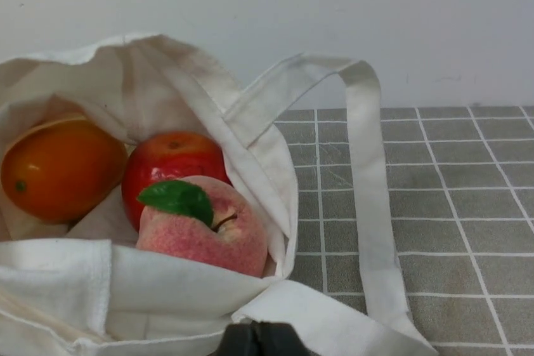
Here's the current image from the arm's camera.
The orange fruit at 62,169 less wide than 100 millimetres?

yes

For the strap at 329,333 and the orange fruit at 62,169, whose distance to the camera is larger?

the orange fruit

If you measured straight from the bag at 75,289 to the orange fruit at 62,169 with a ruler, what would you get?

10.3 centimetres

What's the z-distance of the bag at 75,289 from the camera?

24.7 centimetres

